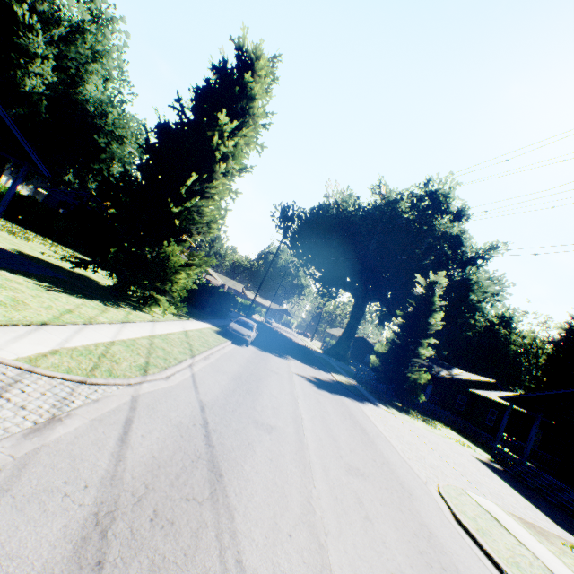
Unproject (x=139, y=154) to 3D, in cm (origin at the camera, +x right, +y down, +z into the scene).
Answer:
(-1296, -1162, 2520)

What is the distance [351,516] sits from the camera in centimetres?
557

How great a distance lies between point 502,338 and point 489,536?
63959mm

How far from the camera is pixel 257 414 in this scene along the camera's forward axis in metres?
8.53

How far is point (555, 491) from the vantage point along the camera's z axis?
1677 centimetres

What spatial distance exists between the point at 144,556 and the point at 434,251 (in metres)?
57.7

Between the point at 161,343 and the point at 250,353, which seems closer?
the point at 161,343

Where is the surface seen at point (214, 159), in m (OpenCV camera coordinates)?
(-4.06, -7.19, 16.14)

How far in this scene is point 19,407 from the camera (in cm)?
428

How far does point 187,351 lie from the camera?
452 inches

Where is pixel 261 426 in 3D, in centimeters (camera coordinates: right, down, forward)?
(-70, 380, 782)

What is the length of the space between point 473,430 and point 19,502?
3935 centimetres

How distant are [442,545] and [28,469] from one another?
766 centimetres

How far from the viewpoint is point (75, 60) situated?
74.8 feet

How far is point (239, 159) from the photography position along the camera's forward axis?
58.0ft

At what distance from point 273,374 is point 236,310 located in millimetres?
47842

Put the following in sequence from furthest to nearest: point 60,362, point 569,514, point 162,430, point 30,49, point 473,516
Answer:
1. point 30,49
2. point 569,514
3. point 473,516
4. point 60,362
5. point 162,430

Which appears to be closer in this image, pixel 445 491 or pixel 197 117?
pixel 445 491

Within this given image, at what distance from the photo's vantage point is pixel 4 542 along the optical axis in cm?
259

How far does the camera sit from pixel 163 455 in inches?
188

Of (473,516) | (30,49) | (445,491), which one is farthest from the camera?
(30,49)

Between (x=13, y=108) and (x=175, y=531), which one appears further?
(x=13, y=108)

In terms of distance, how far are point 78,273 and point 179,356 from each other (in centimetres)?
1222
